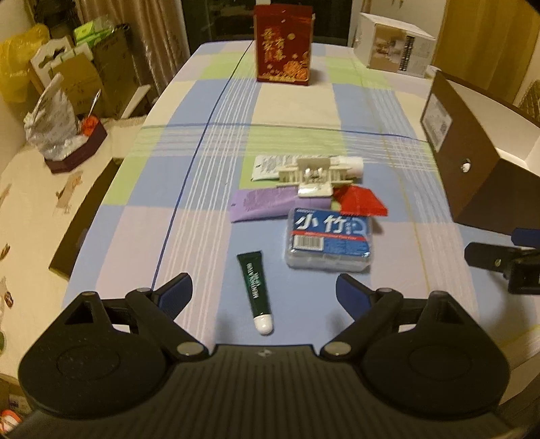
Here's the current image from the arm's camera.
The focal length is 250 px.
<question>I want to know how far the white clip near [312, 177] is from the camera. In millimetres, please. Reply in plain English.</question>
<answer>Seen from the camera, the white clip near [312, 177] lies at a depth of 265 mm.</answer>
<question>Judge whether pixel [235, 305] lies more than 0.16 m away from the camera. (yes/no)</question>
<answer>Yes</answer>
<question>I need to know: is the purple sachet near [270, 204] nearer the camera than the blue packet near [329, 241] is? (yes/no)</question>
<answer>No</answer>
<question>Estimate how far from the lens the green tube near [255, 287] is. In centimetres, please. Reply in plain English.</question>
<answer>The green tube near [255, 287] has a depth from the camera of 22.7 cm.</answer>
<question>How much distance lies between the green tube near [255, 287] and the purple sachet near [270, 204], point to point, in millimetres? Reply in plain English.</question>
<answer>The 3D distance between the green tube near [255, 287] and the purple sachet near [270, 204] comes to 94 mm.</answer>
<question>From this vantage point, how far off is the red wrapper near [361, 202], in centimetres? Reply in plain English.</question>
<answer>In this image, the depth of the red wrapper near [361, 202] is roughly 25.0 cm.</answer>
